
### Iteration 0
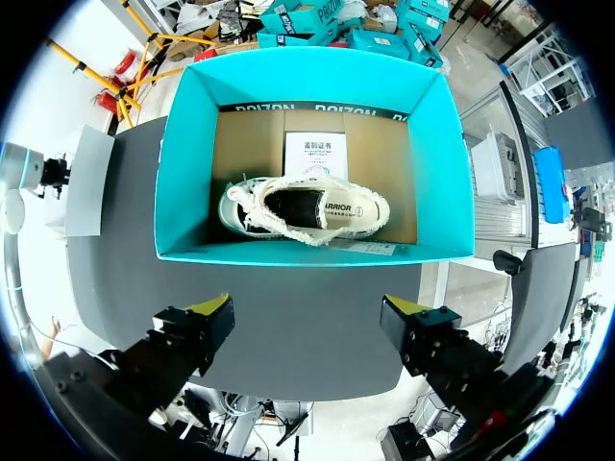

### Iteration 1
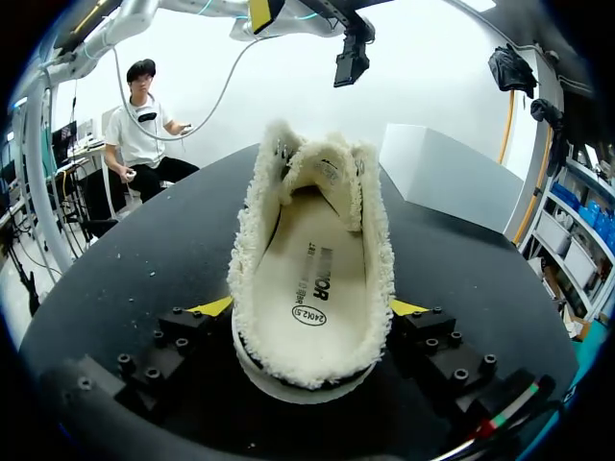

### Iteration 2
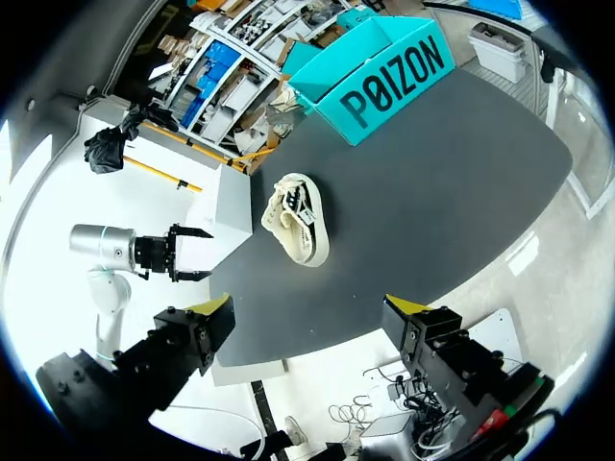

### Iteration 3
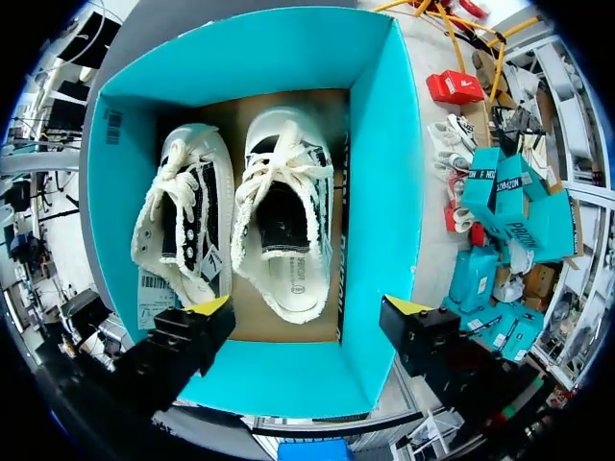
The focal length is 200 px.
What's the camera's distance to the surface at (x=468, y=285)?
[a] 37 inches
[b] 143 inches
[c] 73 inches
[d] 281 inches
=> a
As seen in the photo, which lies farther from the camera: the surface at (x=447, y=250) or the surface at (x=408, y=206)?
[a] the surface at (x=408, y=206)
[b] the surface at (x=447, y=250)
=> b
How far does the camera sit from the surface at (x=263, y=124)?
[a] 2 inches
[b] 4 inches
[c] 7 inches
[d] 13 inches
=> c
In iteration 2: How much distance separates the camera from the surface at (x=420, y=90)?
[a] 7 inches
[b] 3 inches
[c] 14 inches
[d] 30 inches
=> c
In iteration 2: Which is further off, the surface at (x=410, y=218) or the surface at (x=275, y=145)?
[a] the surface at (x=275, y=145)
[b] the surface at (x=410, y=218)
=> a
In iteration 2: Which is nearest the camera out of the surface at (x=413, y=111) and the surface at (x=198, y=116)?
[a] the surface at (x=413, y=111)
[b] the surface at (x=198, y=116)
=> a
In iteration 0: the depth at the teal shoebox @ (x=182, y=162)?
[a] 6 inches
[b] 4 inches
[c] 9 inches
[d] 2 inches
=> c
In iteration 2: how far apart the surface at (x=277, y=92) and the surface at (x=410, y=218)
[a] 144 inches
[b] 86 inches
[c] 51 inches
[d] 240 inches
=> b
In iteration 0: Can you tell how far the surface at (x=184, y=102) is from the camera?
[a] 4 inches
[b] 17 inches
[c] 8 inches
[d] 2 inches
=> c
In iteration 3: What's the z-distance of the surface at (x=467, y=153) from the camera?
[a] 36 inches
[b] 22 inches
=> a
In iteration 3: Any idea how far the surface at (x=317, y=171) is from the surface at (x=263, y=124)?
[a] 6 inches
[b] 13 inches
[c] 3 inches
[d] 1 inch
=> c
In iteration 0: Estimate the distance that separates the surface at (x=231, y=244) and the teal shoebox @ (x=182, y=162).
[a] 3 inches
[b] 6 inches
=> b
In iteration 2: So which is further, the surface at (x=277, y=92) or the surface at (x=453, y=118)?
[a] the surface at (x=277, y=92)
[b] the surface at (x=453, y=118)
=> a
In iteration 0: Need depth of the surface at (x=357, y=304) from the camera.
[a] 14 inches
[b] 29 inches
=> a
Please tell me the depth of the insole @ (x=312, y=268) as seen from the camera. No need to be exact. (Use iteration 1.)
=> 5 inches
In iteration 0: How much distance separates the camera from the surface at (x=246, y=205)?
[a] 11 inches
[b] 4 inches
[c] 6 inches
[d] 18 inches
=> a
